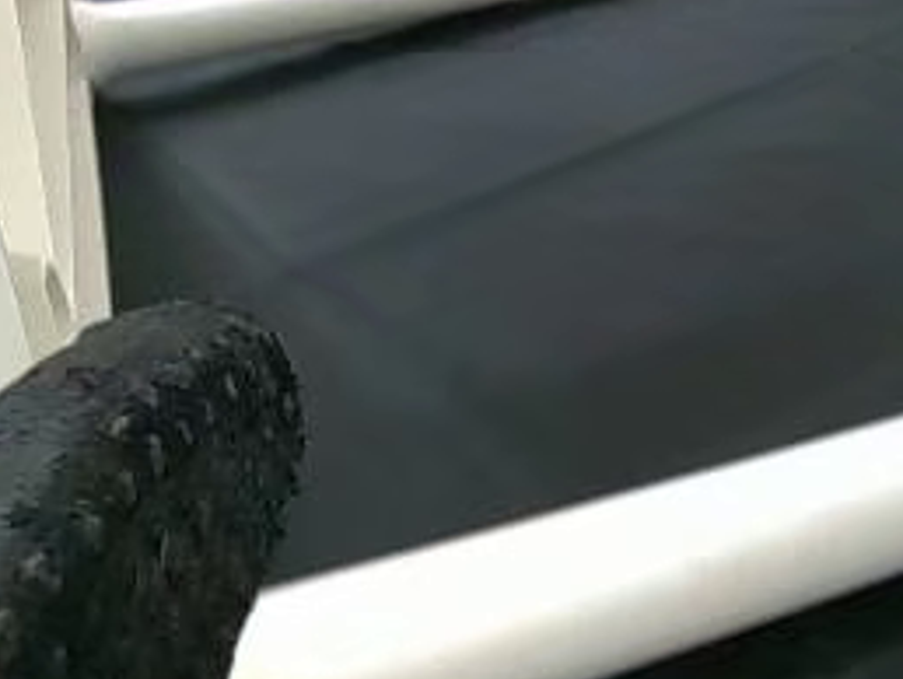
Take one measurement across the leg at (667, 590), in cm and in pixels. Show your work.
Actual span ≈ 3.2 cm
Endpoints: (632, 495), (689, 650)
Span in the image = √((689 - 632)² + (650 - 495)²) = 165 px
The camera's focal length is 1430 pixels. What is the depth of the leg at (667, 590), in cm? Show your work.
Distance = focal length · actual span / span in the image = 1430 · 3.2 / 165 = 27.7 cm
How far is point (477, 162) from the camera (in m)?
0.560
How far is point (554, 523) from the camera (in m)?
0.284
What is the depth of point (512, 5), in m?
0.751
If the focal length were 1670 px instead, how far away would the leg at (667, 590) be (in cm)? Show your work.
Distance = focal length · actual span / span in the image = 1670 · 3.2 / 165 = 32.4 cm
